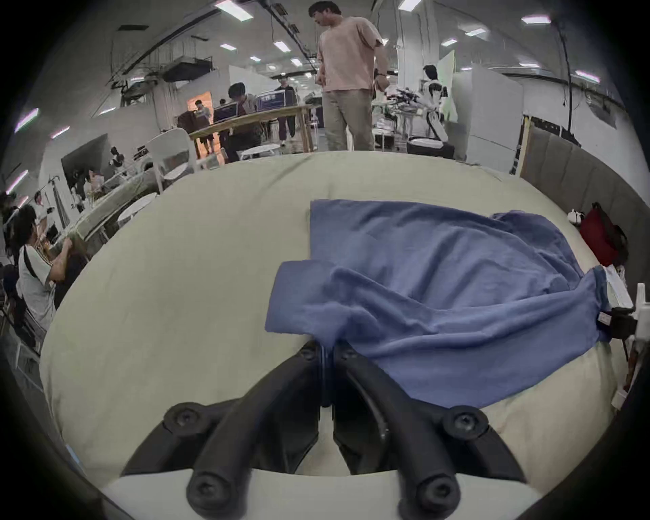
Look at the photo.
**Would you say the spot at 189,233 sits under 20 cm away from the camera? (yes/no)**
No

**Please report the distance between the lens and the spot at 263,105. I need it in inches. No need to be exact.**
Maybe 55 in.

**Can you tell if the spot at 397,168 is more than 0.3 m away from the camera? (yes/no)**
Yes

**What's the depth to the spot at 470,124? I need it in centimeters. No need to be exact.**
183 cm from the camera.

